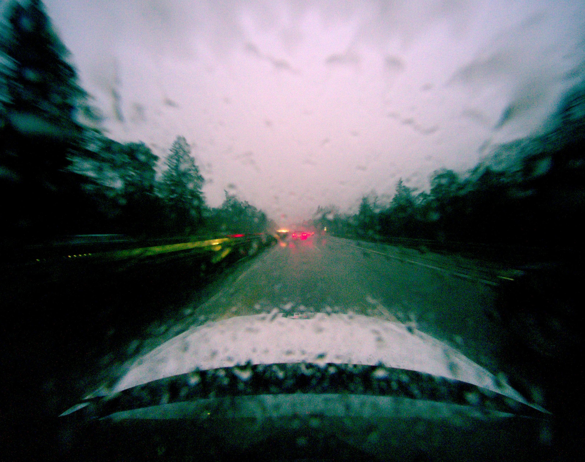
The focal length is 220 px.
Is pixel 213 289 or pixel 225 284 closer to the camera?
pixel 213 289

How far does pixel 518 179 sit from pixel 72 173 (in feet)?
148

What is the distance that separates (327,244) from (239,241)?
6691 cm

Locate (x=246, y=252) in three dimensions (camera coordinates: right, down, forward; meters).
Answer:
(-3.06, 1.34, 13.27)

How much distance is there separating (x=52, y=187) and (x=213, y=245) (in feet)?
96.4

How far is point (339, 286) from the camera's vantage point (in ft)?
19.6

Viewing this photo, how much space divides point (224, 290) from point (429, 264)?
333 inches

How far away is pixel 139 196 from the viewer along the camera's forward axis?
36849 millimetres

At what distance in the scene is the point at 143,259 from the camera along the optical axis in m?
6.28

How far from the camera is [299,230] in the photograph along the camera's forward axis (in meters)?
25.8

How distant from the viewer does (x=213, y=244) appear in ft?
33.7

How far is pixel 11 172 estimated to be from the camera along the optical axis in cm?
2566

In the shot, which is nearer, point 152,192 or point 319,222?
point 152,192

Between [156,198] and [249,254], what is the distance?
1390 inches

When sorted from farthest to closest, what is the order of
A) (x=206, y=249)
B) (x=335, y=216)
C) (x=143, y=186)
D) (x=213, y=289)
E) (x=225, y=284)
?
1. (x=335, y=216)
2. (x=143, y=186)
3. (x=206, y=249)
4. (x=225, y=284)
5. (x=213, y=289)

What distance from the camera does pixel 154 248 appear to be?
6.24m

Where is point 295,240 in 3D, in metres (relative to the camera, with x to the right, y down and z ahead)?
(-0.12, 1.28, 25.81)

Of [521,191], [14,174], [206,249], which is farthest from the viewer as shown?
[14,174]

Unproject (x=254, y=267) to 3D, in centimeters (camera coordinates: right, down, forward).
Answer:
(-181, 160, 946)

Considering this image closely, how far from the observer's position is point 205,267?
25.0 ft

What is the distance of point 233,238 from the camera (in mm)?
14136

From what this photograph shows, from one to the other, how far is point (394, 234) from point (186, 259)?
32.6m

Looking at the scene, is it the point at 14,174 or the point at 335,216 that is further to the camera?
the point at 335,216
